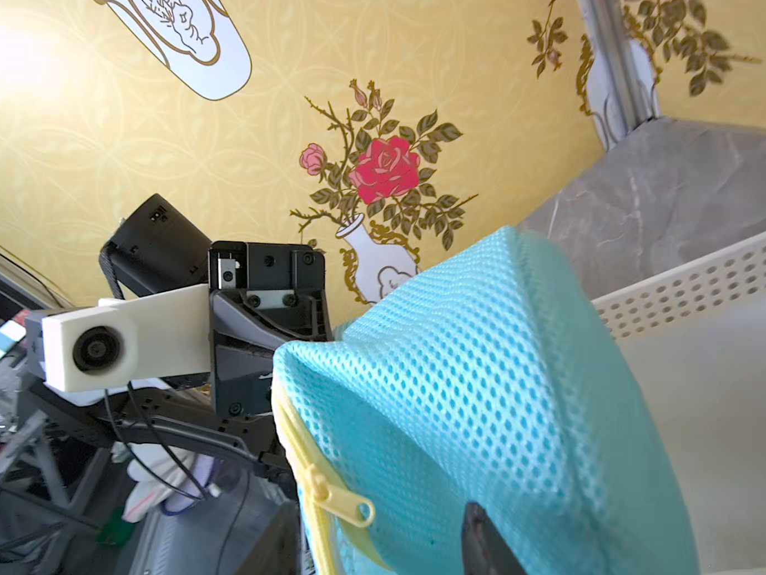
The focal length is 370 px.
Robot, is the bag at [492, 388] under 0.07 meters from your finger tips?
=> Yes
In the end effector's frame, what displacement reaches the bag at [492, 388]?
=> 0.032 meters to the right, 0.024 meters up, 0.019 meters forward
